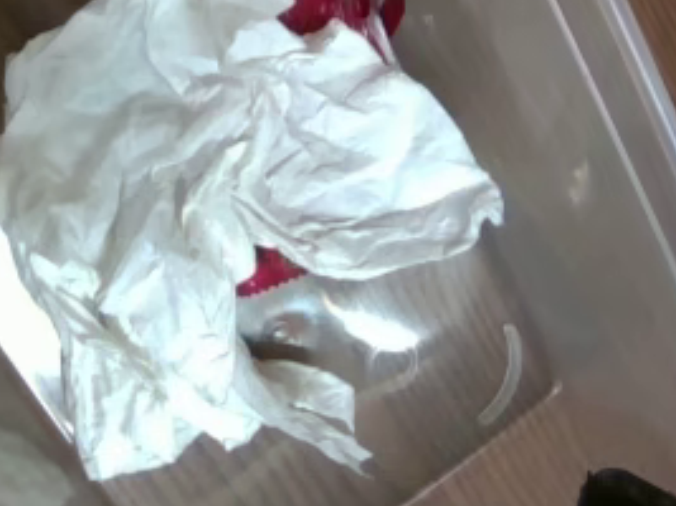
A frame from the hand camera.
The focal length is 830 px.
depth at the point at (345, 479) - 12.1 inches
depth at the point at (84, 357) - 9.6 inches
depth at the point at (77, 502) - 10.7 inches
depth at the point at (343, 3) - 8.9 inches
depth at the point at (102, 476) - 10.1 inches
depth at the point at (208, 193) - 8.7 inches
